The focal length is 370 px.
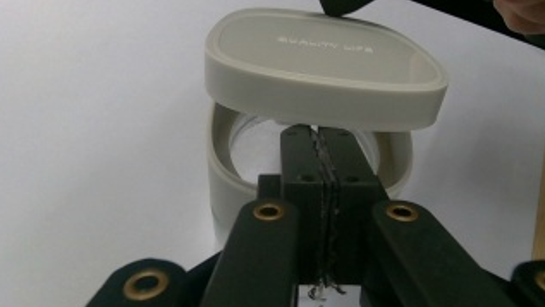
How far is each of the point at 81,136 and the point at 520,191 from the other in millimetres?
308

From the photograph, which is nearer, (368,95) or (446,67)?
(368,95)

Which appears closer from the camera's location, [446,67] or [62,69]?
[62,69]

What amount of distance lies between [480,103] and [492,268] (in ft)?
0.50

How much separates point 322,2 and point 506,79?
0.27m

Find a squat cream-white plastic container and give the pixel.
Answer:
(227, 184)

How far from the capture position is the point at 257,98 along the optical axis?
0.352 ft

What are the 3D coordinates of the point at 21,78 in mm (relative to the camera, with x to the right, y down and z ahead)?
(-185, -56, 284)

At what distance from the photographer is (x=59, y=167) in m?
0.24

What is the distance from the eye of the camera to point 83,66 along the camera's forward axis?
29.8cm

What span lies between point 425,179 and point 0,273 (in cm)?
25.9

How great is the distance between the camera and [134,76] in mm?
295

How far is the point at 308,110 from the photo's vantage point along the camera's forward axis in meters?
0.11

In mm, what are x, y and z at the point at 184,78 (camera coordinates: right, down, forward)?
(-68, -59, 298)

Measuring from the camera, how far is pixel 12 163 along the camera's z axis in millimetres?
238

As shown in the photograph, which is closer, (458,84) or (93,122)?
(93,122)

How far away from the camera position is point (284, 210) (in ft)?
0.26

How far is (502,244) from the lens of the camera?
230 millimetres
